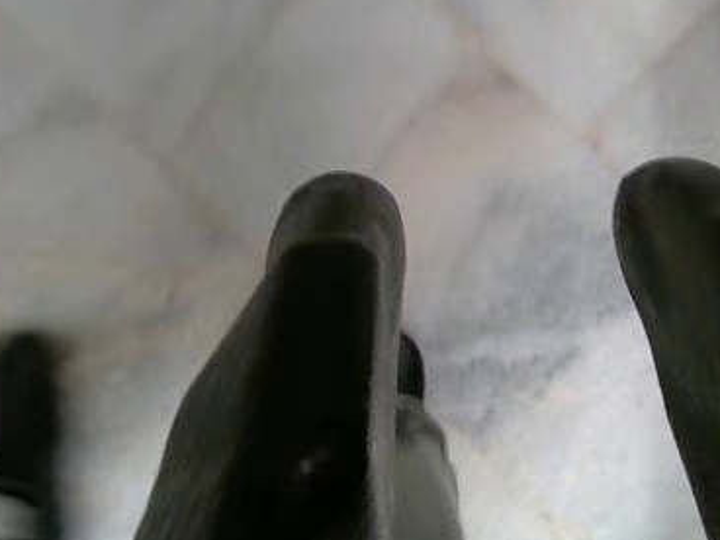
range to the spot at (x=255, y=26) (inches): 25
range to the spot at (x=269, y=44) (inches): 25
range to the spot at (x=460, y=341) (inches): 25
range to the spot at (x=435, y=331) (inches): 25
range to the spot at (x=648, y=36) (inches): 25
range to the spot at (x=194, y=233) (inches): 26
